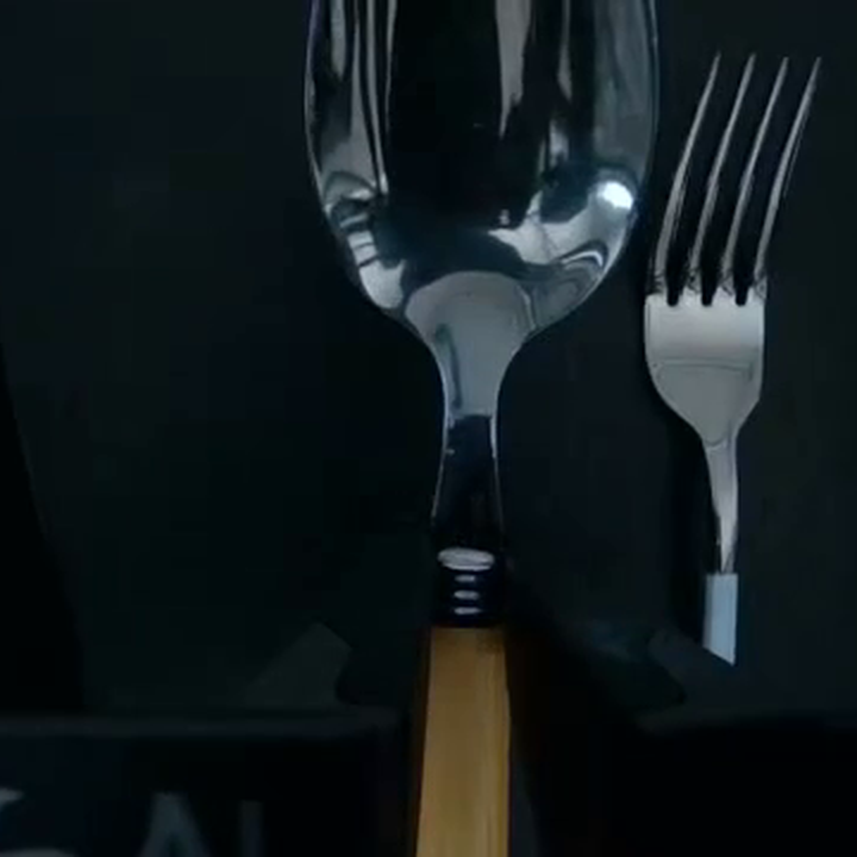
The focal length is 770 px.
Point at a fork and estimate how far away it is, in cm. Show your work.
Location: (701, 324)
Edge pixels: (646, 342), (764, 359)
Apparent size = sqrt((764 - 646)**2 + (359 - 342)**2) = 119 px
Real size ~ 2.0 cm
Distance = focal length * real size / apparent size = 770 * 2.0 / 119 = 12.9 cm
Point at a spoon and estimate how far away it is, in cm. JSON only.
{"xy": [479, 96], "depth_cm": 8.2}
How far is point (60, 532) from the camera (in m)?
0.116
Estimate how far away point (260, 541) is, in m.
0.120
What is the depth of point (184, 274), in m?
0.116
